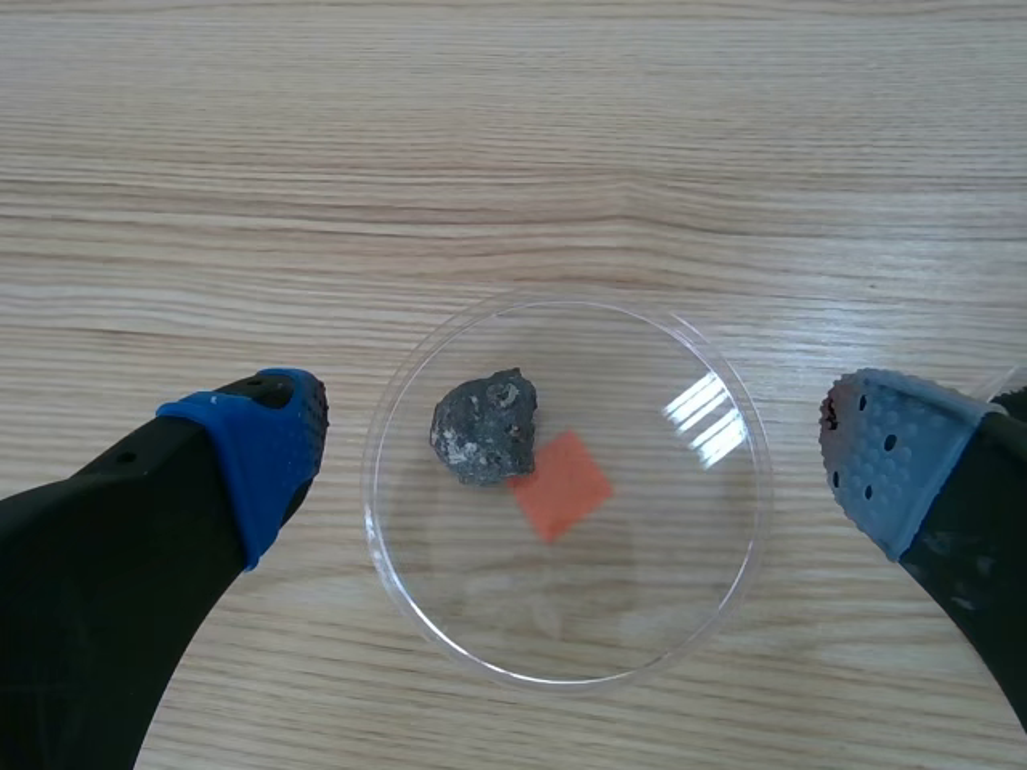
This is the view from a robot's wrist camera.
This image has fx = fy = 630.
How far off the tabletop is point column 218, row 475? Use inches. ~2.8 inches
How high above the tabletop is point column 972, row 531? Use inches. ~2.6 inches
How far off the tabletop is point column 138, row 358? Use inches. ~0.0 inches
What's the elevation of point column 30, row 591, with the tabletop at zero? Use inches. ~3.8 inches
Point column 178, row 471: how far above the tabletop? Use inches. ~3.1 inches
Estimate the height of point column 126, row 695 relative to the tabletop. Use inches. ~3.2 inches
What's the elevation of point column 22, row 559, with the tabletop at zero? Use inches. ~3.9 inches
